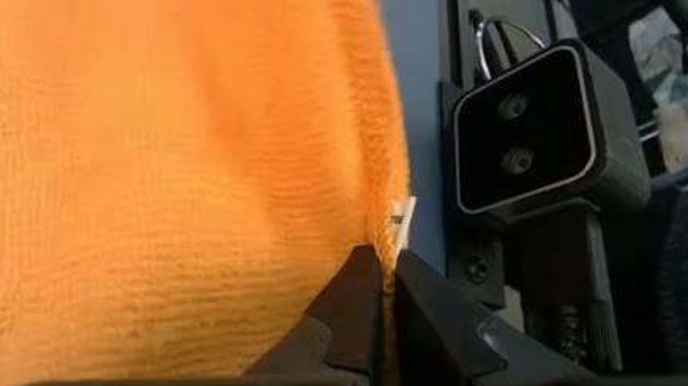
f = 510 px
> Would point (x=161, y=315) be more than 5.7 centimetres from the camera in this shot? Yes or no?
yes
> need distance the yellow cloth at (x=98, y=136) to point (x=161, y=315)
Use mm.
About 42 millimetres.
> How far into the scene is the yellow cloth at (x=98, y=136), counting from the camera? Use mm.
I'd say 110 millimetres.
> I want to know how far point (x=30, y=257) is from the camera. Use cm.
9.3 centimetres.
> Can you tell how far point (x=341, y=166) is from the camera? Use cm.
11.9 centimetres from the camera.
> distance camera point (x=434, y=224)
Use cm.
It's about 16.6 centimetres away.
